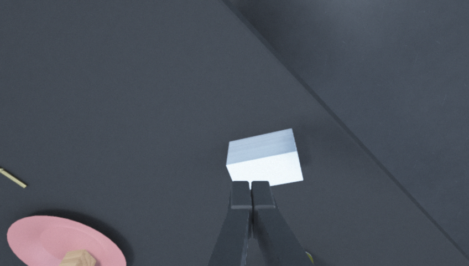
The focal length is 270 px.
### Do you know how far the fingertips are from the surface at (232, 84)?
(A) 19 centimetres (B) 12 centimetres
(B)

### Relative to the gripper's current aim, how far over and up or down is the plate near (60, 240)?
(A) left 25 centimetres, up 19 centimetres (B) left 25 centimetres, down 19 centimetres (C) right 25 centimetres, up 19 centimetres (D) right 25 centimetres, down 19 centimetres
(B)

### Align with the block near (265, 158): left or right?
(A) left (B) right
(B)

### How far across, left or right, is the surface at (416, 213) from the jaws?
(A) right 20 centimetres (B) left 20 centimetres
(A)

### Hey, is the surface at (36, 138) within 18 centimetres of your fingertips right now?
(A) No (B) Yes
(A)

